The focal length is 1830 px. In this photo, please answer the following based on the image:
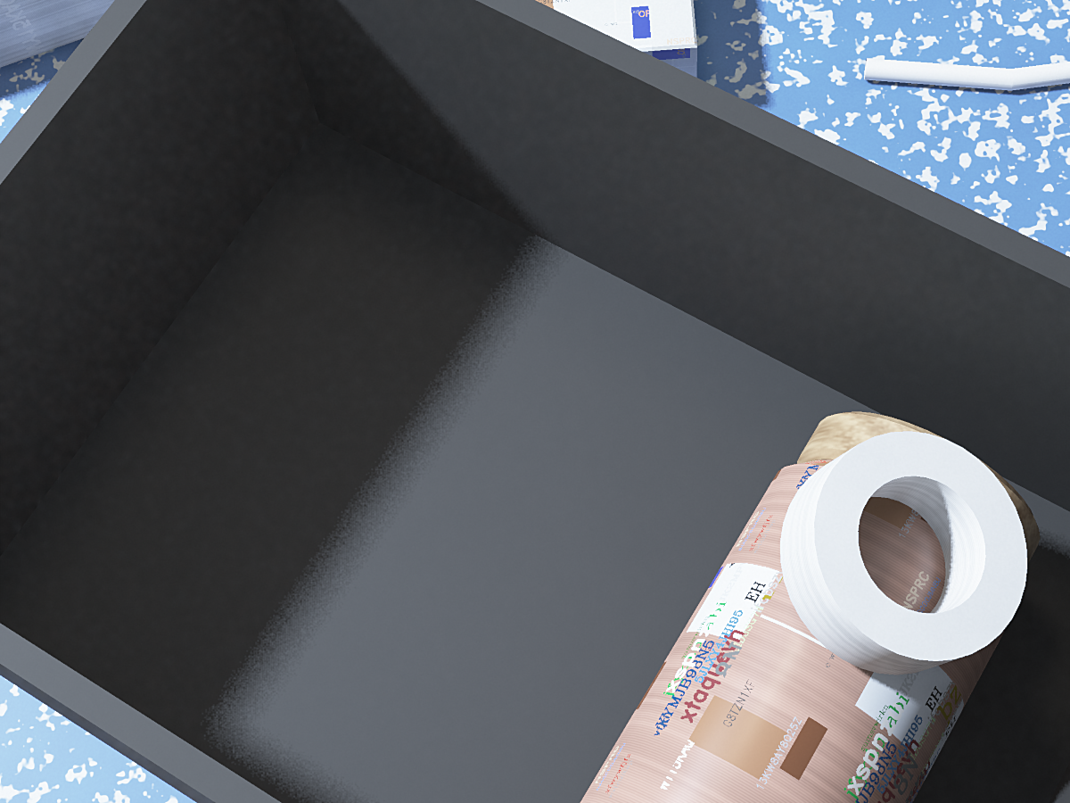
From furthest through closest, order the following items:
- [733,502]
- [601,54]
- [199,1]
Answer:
[733,502] > [199,1] > [601,54]

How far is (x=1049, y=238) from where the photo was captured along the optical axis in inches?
21.49

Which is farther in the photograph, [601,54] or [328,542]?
[328,542]

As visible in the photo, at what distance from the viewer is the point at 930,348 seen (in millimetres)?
473

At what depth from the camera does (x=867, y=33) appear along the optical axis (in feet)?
1.894

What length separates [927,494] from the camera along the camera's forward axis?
0.430 meters

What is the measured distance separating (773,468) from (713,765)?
121 millimetres

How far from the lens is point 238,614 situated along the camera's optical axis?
516 millimetres

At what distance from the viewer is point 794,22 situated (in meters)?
0.581

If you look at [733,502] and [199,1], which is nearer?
[199,1]

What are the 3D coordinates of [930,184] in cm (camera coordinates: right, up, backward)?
(12.0, 6.6, -55.6)

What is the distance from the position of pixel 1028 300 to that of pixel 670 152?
0.316 feet

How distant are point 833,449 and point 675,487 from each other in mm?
70

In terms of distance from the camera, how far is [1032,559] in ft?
1.660

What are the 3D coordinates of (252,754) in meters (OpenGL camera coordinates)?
(-0.077, -0.097, -0.501)

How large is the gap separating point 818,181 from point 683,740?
13.5 cm

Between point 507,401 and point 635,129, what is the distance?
0.106 meters

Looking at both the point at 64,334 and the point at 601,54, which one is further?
the point at 64,334

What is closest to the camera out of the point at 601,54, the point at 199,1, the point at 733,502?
the point at 601,54

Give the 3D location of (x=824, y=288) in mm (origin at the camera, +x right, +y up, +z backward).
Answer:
(76, 29, -477)

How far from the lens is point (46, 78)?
59.3 cm

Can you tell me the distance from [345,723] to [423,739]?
0.072ft

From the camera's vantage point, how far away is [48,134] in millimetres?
447
